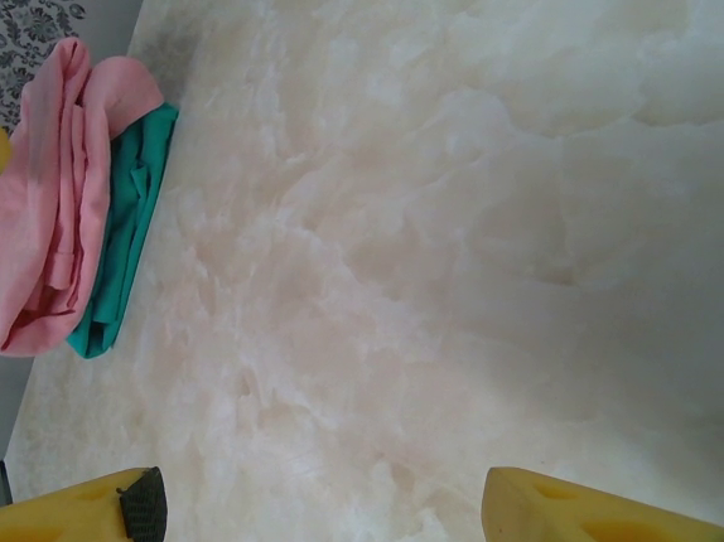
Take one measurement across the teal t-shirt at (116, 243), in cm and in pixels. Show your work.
Actual size ≈ 17.5 cm
Endpoints: (89, 358), (148, 114)
Apparent size = √((148 − 89)² + (358 − 114)²) = 251 px
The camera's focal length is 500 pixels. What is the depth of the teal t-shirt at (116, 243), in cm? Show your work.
Distance from the camera = focal length × actual size ÷ apparent size = 500 × 17.5 ÷ 251 = 34.9 cm
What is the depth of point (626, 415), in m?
0.113
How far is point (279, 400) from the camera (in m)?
0.207
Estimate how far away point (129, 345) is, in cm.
33.6
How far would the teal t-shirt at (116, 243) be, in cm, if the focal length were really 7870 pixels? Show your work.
Distance from the camera = focal length × actual size ÷ apparent size = 7870 × 17.5 ÷ 251 = 548.7 cm
